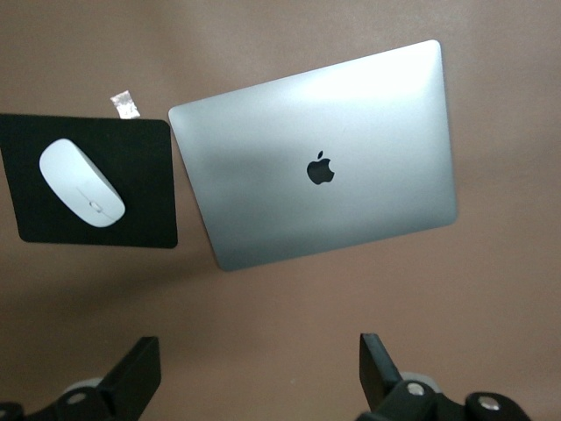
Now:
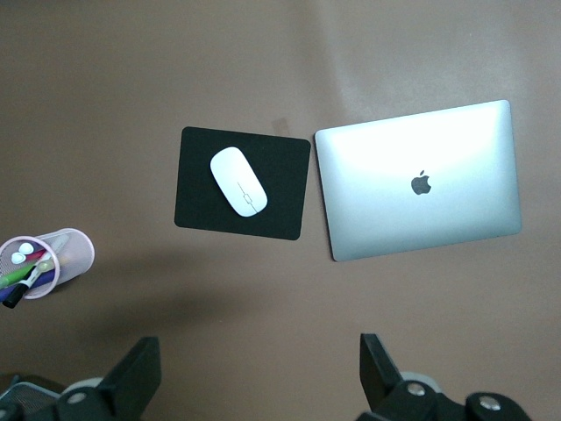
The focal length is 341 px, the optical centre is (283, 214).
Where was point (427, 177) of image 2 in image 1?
[327, 161]
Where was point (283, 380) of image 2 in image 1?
[188, 394]
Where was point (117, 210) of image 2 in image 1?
out of view
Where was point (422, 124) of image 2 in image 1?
[316, 87]
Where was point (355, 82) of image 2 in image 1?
[216, 30]
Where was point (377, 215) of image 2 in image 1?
[268, 213]
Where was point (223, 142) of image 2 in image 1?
[53, 132]
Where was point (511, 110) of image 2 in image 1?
[443, 56]
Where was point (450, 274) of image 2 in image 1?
[368, 275]
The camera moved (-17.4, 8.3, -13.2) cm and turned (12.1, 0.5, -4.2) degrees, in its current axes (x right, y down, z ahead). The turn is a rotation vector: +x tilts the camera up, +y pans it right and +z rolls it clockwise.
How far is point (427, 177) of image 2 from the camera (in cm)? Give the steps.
In image 1: (327, 161)
Lens distortion: small
Corrected for the turn = (327, 161) rotated by (-12.1, -0.5, 4.2) degrees = (325, 237)
Parallax in x = 325 - 427 = -102 px
Pixels from centre = 325 - 283 = 42 px
Depth = (focal length · move right - pixels from centre · move ahead) / parallax = (341 · (-17.4) - 42 · (-13.2)) / (-102) = (-5933.4 - (-554.4)) / (-102) = -5379 / (-102) = 52.7 cm
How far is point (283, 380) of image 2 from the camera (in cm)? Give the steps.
In image 1: (188, 394)
Lens distortion: small
Corrected for the turn = (188, 394) rotated by (-12.1, -0.5, 4.2) degrees = (152, 491)
Parallax in x = 152 - 283 = -131 px
Pixels from centre = 152 - 283 = -131 px
Depth = (focal length · move right - pixels from centre · move ahead) / parallax = (341 · (-17.4) - (-131) · (-13.2)) / (-131) = (-5933.4 - 1729.2) / (-131) = -7662.6 / (-131) = 58.5 cm
